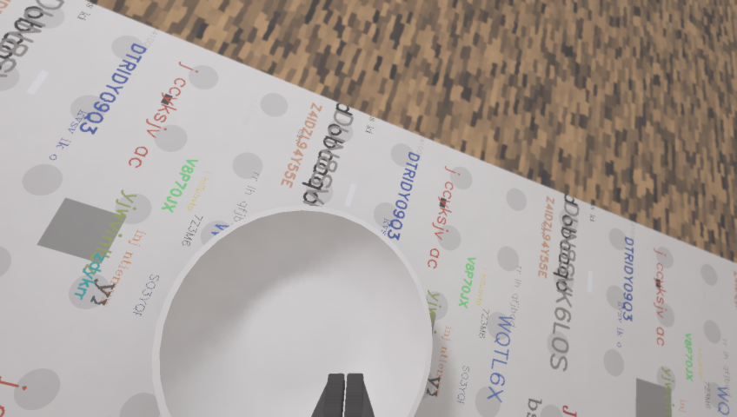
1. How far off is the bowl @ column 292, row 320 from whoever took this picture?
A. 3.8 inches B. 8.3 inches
B
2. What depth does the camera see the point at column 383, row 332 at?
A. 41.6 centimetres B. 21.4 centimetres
B
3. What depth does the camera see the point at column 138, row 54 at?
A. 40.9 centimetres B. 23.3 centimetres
B
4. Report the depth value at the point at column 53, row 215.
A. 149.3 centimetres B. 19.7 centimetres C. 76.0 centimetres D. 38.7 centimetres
B
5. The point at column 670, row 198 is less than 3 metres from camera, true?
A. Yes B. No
A
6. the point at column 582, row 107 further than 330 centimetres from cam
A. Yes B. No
B
